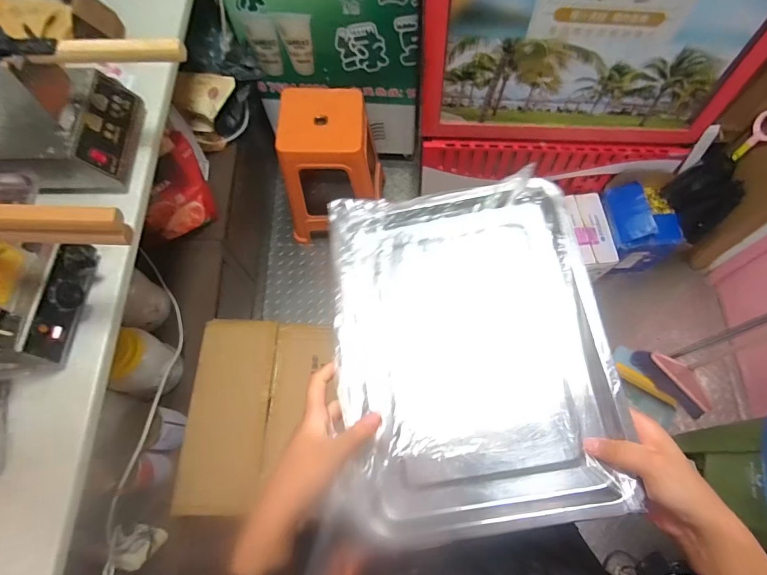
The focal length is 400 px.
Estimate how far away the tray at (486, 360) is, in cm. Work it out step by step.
Edge pixels: (486, 186), (486, 536)
True span ~ 35.6 cm
Span in the image = 536 - 186 = 350 px
Distance from the camera = focal length * true span / span in the image = 400 * 35.6 / 350 = 40.7 cm
